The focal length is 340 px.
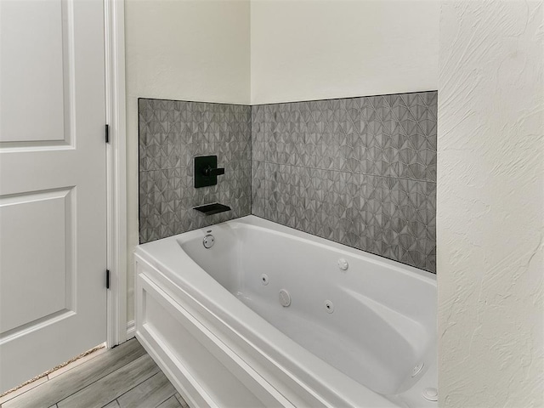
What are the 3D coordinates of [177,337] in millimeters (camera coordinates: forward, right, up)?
(1560, -433, -608)

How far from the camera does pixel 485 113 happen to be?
1.37 feet

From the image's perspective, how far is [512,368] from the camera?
0.41m

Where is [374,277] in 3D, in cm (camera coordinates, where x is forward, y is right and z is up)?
(165, 50, -36)

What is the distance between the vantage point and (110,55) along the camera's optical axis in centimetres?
168

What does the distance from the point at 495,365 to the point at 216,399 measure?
3.85 feet

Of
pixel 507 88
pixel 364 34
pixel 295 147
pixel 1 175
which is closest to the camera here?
pixel 507 88

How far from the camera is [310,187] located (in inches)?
81.5

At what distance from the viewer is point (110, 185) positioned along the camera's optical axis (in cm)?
176

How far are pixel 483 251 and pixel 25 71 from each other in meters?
1.75

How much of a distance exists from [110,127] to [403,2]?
1.51 m

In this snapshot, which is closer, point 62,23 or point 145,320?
point 62,23

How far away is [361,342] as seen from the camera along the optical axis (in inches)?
63.6

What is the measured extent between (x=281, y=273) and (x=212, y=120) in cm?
104

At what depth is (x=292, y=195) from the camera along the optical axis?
2.18 meters

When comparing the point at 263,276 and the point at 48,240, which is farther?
the point at 263,276

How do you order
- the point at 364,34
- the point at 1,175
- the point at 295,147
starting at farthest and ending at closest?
1. the point at 295,147
2. the point at 364,34
3. the point at 1,175

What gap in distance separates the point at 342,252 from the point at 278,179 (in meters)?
0.71

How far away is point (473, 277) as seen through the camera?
0.45 metres

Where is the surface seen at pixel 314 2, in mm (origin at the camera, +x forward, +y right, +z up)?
(1891, 238, 1113)

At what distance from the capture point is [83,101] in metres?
1.62

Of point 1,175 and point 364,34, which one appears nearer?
point 1,175

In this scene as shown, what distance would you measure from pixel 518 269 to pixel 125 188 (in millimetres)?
1774
